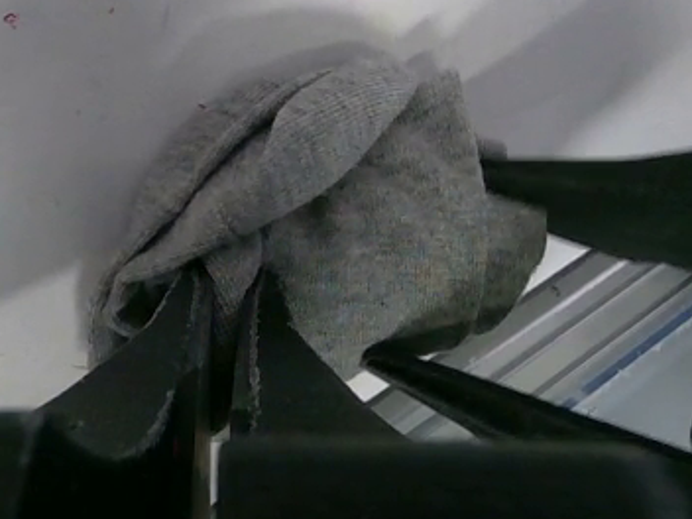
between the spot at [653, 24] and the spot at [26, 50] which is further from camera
The spot at [653, 24]
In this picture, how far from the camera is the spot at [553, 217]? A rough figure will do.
Roughly 7in
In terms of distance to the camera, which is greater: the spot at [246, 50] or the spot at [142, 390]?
The spot at [246, 50]
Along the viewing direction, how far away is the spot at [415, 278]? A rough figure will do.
Roughly 6in
